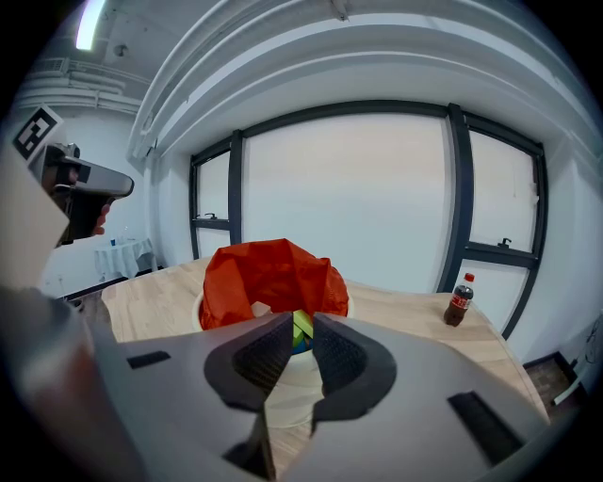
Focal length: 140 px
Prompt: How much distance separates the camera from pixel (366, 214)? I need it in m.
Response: Approximately 0.847 m.

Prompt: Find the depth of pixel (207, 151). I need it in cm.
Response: Roughly 128.5 cm from the viewpoint.

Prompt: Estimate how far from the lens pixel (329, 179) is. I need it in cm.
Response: Maybe 90.0 cm.

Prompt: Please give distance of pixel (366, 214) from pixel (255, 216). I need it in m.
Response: I get 0.895 m.

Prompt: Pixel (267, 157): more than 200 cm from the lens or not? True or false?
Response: False

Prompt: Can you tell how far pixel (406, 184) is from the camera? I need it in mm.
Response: Approximately 713 mm.

